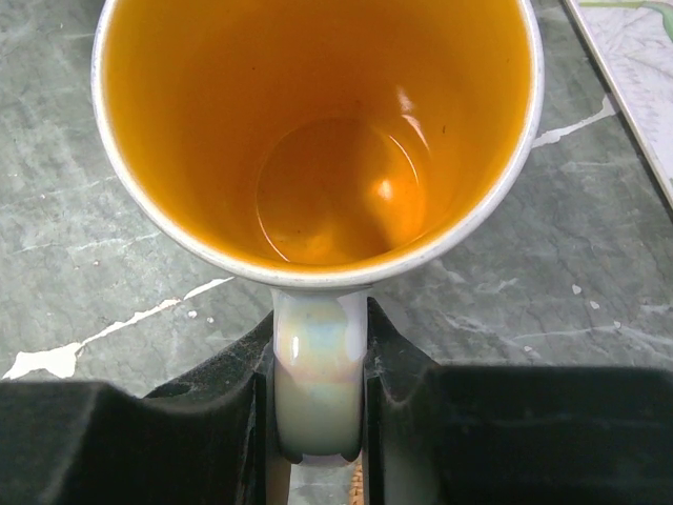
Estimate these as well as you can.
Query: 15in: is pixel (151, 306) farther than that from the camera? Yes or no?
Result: no
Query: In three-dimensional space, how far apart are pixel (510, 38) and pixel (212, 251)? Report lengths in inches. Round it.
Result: Around 3in.
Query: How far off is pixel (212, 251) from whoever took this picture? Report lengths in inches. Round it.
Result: I'd say 3in.
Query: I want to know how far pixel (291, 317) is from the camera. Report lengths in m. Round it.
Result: About 0.10m.
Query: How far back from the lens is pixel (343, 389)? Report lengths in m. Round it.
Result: The depth is 0.10m.
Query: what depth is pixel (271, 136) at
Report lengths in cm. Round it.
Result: 17cm, roughly.
